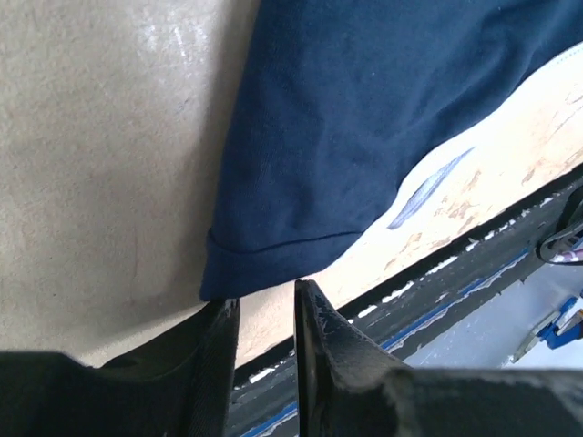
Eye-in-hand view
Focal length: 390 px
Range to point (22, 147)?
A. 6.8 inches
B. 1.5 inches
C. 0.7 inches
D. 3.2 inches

D. 3.2 inches

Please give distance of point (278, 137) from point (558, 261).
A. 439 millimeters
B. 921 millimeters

A. 439 millimeters

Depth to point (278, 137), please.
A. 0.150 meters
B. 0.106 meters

B. 0.106 meters

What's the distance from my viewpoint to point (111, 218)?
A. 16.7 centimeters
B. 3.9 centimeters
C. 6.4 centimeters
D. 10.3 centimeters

D. 10.3 centimeters

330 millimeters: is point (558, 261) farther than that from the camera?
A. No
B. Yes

B. Yes

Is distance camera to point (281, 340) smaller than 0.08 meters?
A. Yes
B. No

B. No

